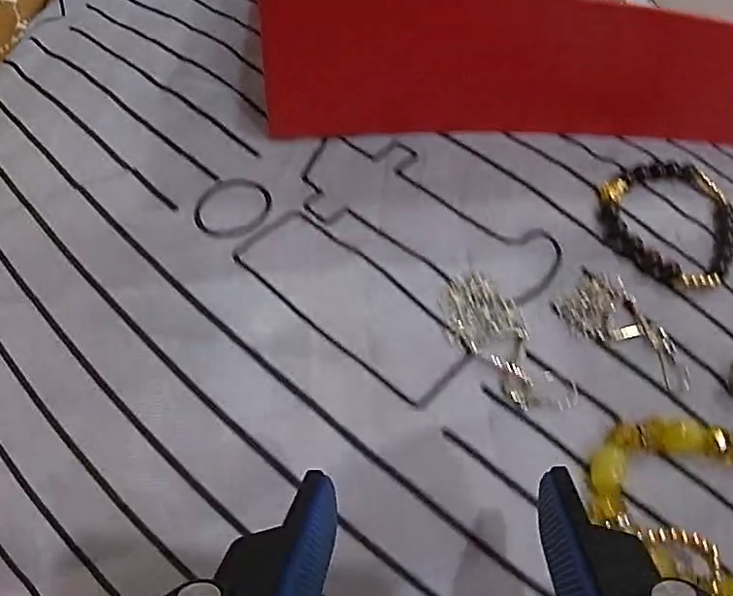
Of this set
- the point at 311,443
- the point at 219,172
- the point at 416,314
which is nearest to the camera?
the point at 311,443

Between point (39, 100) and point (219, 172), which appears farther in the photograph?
point (39, 100)

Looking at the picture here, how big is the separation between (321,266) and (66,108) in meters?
0.143

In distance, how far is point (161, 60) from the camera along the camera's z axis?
0.801 ft

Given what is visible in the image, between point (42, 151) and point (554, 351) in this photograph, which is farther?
point (42, 151)

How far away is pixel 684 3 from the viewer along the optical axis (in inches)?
10.98

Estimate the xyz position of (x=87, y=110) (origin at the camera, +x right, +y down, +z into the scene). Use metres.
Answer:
(-0.119, -0.079, 0.225)

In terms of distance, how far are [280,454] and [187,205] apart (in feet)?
0.306

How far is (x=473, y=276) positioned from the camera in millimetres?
186

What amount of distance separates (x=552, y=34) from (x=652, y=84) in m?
0.051

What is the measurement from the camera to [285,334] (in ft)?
0.567

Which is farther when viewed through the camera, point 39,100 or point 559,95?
point 39,100

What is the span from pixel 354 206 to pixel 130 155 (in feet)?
0.294

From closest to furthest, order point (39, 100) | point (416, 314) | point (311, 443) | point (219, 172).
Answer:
point (311, 443) → point (416, 314) → point (219, 172) → point (39, 100)

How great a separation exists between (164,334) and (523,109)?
15.1 cm

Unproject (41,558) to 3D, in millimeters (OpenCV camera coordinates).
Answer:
(-90, 68, 133)

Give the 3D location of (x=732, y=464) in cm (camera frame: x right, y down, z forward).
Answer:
(11.2, 5.1, 15.3)

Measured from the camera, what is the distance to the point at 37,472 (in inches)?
5.73

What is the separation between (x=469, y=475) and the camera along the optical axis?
15.3 centimetres

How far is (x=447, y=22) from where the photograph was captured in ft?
0.587

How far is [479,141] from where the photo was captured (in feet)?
0.724

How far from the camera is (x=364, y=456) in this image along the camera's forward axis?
154 millimetres

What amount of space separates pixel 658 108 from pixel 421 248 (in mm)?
119
